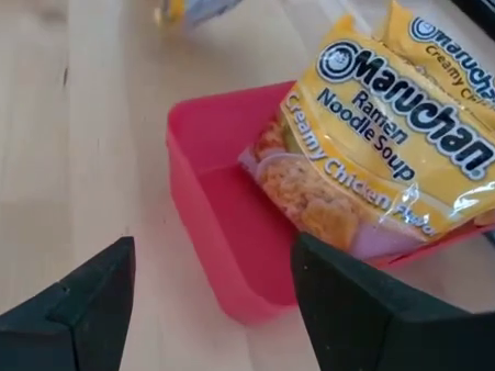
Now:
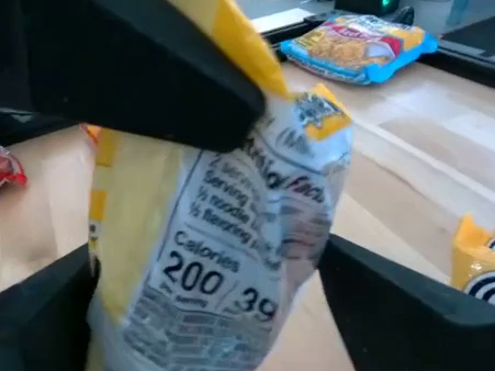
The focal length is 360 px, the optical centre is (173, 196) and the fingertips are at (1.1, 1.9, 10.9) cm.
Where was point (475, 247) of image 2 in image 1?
[341, 30]
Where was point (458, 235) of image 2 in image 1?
[336, 24]
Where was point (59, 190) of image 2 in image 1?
out of view
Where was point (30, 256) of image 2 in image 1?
[42, 12]
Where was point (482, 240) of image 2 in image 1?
[347, 27]
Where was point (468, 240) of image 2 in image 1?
[340, 26]
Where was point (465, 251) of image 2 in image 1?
[335, 31]
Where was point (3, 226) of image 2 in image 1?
out of view
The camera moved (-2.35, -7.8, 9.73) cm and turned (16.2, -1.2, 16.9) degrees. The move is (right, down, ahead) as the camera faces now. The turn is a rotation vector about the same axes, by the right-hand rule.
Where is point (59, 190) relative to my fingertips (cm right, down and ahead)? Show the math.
In image 1: out of view, so can't triangulate
Depth by eye ≈ 34.4 cm
Right of the camera = (x − centre x) × depth ÷ focal length = (59 − 173) × 34.4 ÷ 360 = -10.9 cm
Down from the camera = (y − centre y) × depth ÷ focal length = (190 − 196) × 34.4 ÷ 360 = -0.6 cm
From the fingertips = (right, down, depth) − fingertips = (-10.9, -0.6, 34.4) − (1.1, 1.9, 10.9) = (-12.0, -2.5, 23.5) cm
Would the fingertips close on that exact spot? no
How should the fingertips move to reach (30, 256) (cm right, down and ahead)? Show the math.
In image 1: (42, 12)
Lens distortion: small
Corrected for the turn = (42, 12) rotated by (-16.2, 1.2, -16.9) degrees = (31, 166)
Disparity in y = 166 − 256 = -90 px
Pixels from centre = 166 − 196 = -30 px
Depth = (focal length × move down − pixels from centre × move ahead) ÷ disparity = (360 × (-7.8) − (-30) × 9.73) ÷ (-90) = (-2808 − (-291.9)) ÷ (-90) = -2516.1 ÷ (-90) = 28.0 cm
Right of the camera = (x − centre x) × depth ÷ focal length = (30 − 173) × 28.0 ÷ 360 = -11.1 cm
Down from the camera = (y − centre y) × depth ÷ focal length = (256 − 196) × 28.0 ÷ 360 = 4.7 cm
From the fingertips = (right, down, depth) − fingertips = (-11.1, 4.7, 28.0) − (1.1, 1.9, 10.9) = (-12.2, 2.8, 17.1) cm
Would the fingertips close on that exact spot? no
